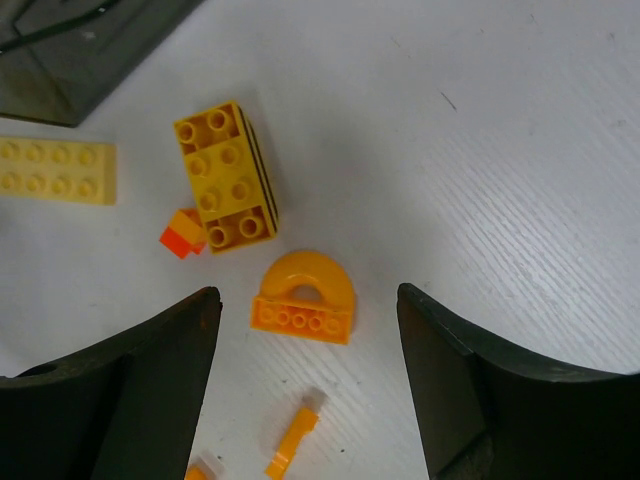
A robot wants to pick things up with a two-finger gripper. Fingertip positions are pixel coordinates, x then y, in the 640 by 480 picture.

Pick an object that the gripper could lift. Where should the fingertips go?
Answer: [[215, 99], [254, 258]]

